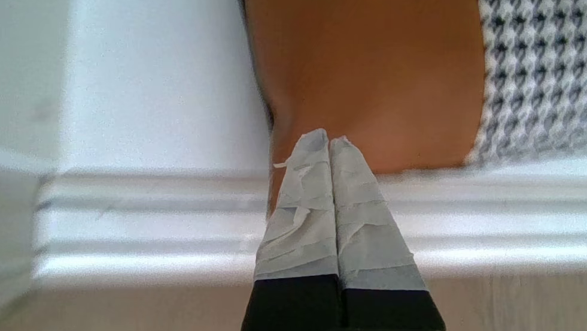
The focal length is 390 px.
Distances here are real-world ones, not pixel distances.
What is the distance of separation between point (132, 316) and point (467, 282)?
43.0 centimetres

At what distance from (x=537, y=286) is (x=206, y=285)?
457 mm

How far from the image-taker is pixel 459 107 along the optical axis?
0.34m

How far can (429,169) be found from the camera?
0.38m

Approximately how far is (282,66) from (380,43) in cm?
8.9

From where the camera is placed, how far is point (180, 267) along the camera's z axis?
0.40 m

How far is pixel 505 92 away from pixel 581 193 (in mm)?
248

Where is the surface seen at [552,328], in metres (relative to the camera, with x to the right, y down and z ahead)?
(0.361, 0.227, 0.550)

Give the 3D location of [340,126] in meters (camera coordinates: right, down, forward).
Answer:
(0.039, -0.033, 0.334)

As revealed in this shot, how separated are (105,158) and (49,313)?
19.3 centimetres

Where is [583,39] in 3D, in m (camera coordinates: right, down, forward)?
(0.271, -0.118, 0.368)

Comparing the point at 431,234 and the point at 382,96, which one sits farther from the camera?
the point at 431,234

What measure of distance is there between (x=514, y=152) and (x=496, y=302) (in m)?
0.26

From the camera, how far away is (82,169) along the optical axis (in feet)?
1.26

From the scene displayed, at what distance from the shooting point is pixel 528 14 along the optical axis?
35.7cm

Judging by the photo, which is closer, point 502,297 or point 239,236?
point 239,236

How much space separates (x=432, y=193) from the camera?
18.15 inches

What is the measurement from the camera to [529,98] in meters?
0.36

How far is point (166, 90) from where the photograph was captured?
16.27 inches

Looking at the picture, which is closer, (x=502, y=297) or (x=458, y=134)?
(x=458, y=134)

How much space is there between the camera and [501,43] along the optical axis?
0.35 m
